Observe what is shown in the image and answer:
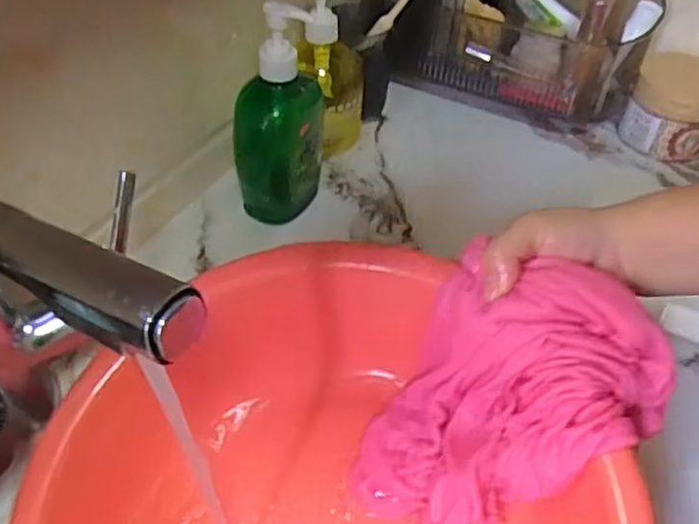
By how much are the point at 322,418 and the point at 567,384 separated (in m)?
0.209

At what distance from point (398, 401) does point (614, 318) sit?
166 millimetres

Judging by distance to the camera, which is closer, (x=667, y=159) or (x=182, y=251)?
(x=182, y=251)

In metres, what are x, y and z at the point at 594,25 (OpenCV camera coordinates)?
(0.243, -0.234, 0.677)

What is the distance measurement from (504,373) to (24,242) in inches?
10.81

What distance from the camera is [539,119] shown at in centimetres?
77.2

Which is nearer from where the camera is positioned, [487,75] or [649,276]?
[649,276]

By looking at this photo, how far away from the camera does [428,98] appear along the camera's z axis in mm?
811

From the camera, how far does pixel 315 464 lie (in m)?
0.523

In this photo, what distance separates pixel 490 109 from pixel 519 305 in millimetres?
438

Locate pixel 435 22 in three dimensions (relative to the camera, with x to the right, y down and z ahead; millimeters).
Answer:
(99, -277, 791)

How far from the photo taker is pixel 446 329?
442 mm

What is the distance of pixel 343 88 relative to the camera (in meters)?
0.718

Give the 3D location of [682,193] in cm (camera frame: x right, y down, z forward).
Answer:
(19.9, -4.1, 40.8)

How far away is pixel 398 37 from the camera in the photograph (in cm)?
81.2

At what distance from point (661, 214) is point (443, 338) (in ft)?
0.503

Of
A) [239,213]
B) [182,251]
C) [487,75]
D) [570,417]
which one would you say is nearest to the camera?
[570,417]

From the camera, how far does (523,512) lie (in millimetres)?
443

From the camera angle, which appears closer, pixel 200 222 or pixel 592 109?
pixel 200 222

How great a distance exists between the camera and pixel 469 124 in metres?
0.781

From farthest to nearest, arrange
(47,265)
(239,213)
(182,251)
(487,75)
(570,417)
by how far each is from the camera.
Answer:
(487,75) → (239,213) → (182,251) → (570,417) → (47,265)

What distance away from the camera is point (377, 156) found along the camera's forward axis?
28.34 inches

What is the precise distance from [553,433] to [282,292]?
0.683 ft
